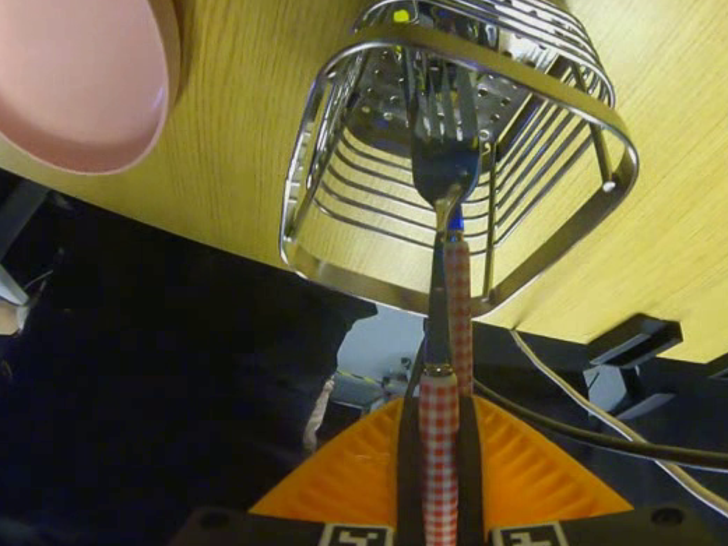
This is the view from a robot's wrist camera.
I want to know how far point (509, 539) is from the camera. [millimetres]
The depth is 66 mm.

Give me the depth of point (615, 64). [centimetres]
Looks like 15.0 cm.

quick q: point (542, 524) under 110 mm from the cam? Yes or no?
yes

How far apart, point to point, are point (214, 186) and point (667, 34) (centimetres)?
About 28.0 cm apart.

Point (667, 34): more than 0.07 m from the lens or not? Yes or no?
yes

